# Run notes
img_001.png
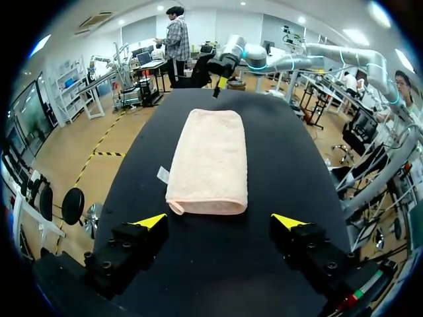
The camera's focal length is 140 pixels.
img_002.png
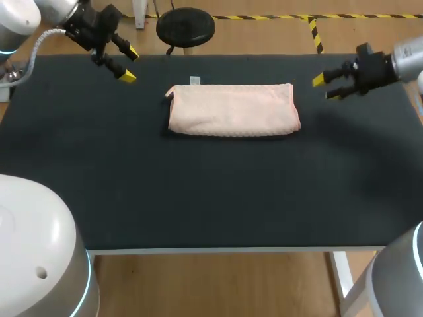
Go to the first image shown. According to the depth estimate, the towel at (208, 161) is 32.0 cm from the camera.
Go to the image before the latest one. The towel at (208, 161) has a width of 17.5 cm.
